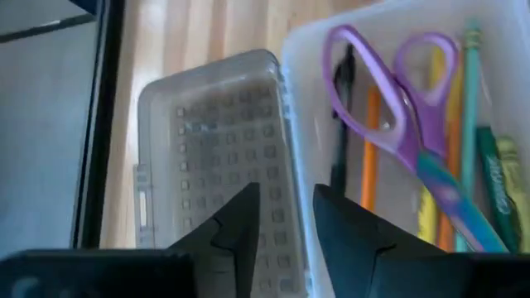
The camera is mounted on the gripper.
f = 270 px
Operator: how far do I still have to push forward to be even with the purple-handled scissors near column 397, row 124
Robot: Roughly 2.2 inches.
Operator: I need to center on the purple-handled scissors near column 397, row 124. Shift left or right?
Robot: Right.
